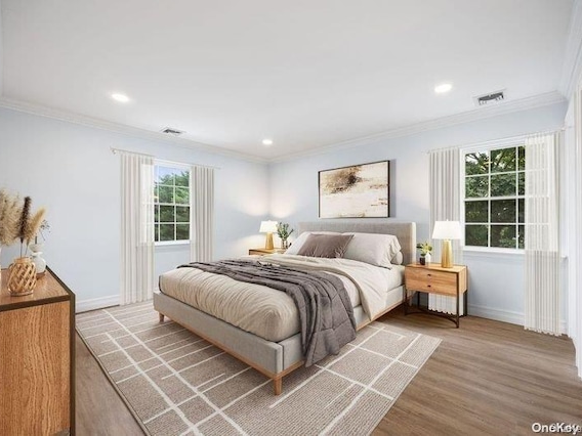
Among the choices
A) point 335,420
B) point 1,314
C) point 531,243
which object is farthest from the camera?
point 531,243

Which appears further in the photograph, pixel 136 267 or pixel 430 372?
pixel 136 267

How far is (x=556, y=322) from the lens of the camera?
3026 millimetres

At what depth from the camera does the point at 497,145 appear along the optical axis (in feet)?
11.5

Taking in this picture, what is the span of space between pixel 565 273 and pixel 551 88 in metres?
1.93

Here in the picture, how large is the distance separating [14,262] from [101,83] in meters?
2.04

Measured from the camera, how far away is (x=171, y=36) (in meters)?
2.12

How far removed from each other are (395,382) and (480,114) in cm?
323

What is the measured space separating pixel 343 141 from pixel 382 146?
69 cm

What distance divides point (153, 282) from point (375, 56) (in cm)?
417

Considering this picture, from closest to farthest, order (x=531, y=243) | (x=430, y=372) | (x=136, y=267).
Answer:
(x=430, y=372)
(x=531, y=243)
(x=136, y=267)

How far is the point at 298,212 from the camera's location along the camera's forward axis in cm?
563

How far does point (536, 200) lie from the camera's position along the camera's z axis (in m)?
3.17

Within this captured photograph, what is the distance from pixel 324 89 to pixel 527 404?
305 cm

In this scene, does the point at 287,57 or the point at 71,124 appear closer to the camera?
the point at 287,57

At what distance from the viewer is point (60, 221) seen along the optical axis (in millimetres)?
3589

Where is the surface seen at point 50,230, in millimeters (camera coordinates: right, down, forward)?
(-2953, 158, 3506)

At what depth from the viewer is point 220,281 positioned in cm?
268

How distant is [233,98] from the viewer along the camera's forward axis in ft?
10.5

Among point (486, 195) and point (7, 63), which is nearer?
point (7, 63)

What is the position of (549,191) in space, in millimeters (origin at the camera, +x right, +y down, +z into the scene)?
(2790, -282, 3099)

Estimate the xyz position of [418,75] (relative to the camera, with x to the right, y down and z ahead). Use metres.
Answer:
(1.19, -1.33, 2.68)

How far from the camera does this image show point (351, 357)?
8.30 feet
